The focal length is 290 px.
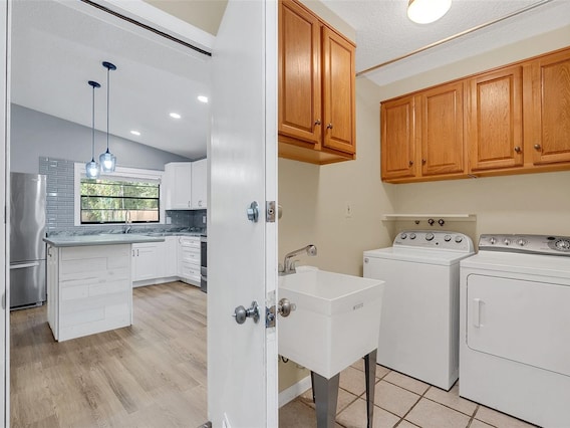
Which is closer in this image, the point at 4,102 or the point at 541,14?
the point at 4,102

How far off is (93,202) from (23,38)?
125 inches

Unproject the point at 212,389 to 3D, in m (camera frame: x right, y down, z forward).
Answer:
(-0.36, 0.88, 1.46)

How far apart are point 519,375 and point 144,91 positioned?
443cm

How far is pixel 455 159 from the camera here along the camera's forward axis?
2275 mm

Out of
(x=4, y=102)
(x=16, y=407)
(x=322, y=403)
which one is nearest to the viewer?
(x=4, y=102)

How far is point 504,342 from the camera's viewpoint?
1.71 m

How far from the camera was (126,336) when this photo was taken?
9.87 feet

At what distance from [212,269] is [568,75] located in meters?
2.56

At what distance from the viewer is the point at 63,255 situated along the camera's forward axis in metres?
2.93

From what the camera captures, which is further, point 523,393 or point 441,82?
point 441,82

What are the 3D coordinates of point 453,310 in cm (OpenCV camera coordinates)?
(119, 68, 196)

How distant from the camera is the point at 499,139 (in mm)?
2062

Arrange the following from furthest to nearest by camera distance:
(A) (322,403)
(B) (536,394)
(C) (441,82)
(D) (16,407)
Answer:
(C) (441,82), (D) (16,407), (B) (536,394), (A) (322,403)

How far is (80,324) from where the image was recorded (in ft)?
9.87

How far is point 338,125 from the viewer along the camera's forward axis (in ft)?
5.84

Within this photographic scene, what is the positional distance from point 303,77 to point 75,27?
1785 mm

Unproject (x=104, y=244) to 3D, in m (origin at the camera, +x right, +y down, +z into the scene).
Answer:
(-1.84, 0.31, 3.03)

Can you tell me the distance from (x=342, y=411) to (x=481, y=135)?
2.22 metres

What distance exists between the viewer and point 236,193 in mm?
1077

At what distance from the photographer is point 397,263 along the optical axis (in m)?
2.17

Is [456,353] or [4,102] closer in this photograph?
[4,102]

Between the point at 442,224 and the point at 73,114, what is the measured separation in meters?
5.34
